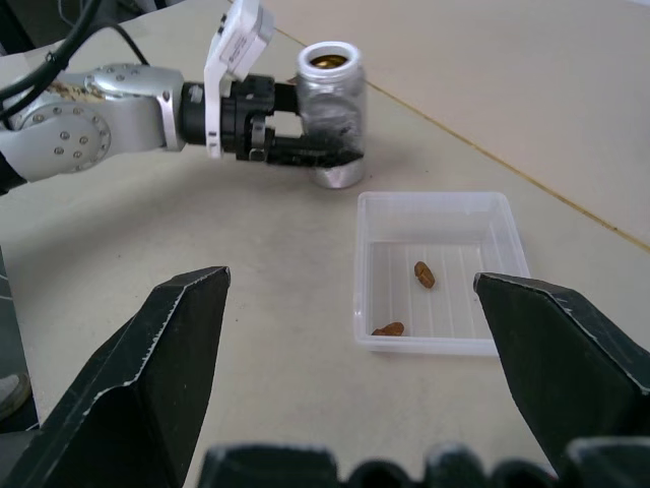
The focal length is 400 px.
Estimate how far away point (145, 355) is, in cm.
6.1
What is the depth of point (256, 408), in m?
0.231
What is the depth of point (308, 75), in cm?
28.4
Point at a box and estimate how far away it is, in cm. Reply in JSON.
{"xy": [461, 233], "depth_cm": 29.8}
